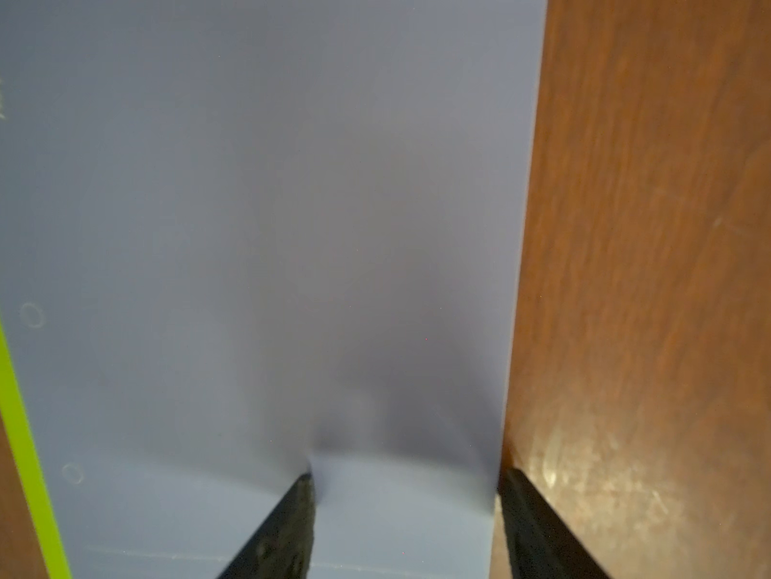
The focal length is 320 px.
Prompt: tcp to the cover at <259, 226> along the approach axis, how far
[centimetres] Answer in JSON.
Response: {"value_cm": 2.1}

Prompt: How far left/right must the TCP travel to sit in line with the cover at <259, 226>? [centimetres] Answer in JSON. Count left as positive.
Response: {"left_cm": 4.1}

